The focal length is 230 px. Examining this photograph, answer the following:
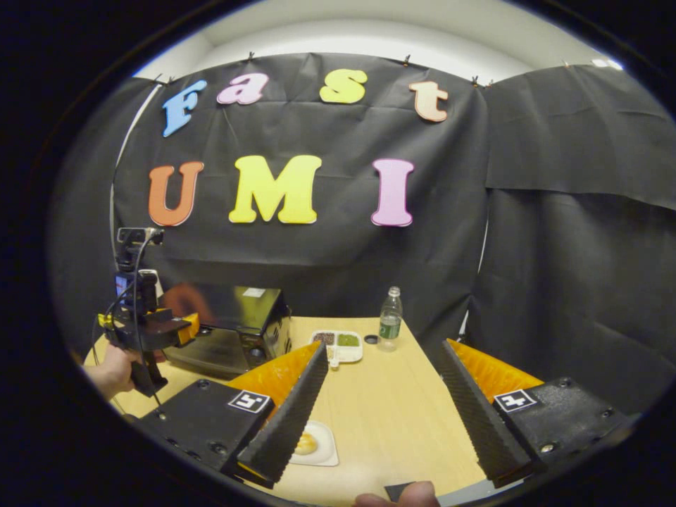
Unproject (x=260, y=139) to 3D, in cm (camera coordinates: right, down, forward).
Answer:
(-33.9, -52.1, 77.5)

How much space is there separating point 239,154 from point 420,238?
849 millimetres

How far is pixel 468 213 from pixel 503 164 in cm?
31.4

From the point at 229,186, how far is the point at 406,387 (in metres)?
0.967

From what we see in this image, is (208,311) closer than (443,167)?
Yes

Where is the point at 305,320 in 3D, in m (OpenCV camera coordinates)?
(-0.118, 0.259, 0.751)

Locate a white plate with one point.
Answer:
(322,450)

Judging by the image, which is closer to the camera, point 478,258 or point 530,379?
point 530,379

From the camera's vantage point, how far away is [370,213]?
2.772 feet

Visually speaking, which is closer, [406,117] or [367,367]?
[367,367]

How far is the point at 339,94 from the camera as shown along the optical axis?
0.754 metres

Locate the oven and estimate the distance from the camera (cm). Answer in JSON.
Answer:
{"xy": [232, 327], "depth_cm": 38.9}

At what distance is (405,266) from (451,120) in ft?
2.676

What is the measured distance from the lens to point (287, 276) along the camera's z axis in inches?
34.10

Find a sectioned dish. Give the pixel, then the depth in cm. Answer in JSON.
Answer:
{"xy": [338, 344], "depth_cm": 60.1}

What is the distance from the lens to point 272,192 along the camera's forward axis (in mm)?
821

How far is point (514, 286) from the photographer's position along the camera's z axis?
65.0 centimetres

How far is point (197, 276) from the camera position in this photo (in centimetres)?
82.6

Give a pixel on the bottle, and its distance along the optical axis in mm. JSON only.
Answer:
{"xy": [391, 327], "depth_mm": 567}

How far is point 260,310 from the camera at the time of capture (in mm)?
468

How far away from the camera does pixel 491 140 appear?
759 mm

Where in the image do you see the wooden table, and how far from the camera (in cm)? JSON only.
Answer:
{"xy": [386, 408], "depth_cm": 37.4}
